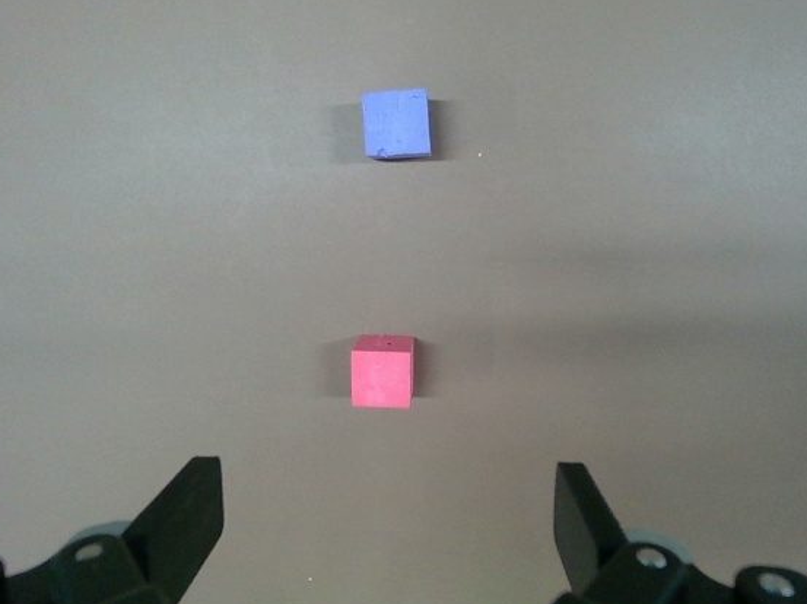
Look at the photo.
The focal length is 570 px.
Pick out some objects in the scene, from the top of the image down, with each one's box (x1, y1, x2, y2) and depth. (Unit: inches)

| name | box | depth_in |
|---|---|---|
| blue cube | [362, 89, 432, 160] | 20.7 |
| pink cube | [352, 336, 414, 409] | 22.2 |

